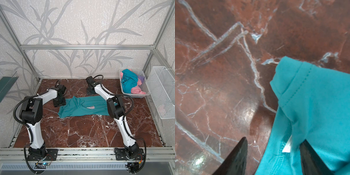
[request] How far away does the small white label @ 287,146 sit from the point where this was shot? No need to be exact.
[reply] The distance from the camera to the small white label @ 287,146 comes out to 0.09 metres.
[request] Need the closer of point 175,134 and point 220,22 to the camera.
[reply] Weighing point 175,134 against point 220,22 for camera distance, the nearer is point 220,22.
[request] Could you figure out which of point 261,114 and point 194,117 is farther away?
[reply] Between point 261,114 and point 194,117, the more distant from the lens is point 194,117.
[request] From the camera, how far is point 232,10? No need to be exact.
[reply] Along the camera's viewing axis, point 232,10 is 0.08 metres out.
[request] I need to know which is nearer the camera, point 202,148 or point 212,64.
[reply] Looking at point 202,148 and point 212,64, what sits nearer the lens is point 212,64.
